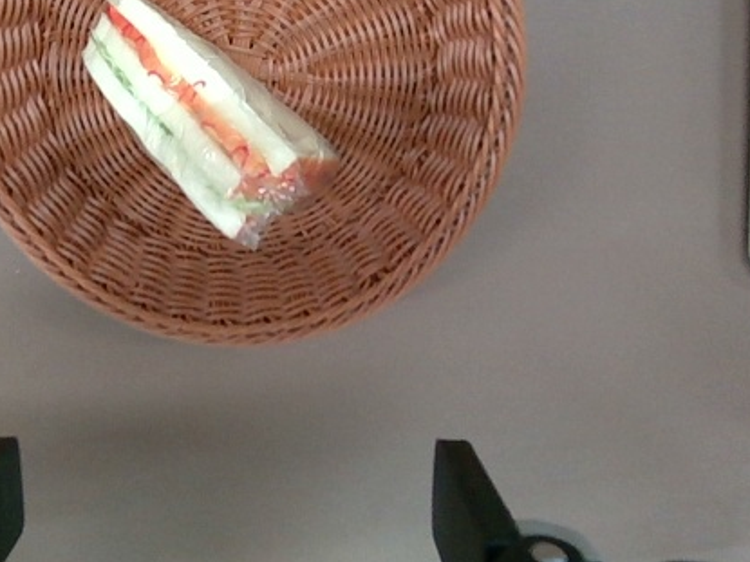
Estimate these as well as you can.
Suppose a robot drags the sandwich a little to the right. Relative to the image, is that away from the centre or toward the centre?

Toward the centre.

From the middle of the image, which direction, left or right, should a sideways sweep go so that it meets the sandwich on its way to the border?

Left.

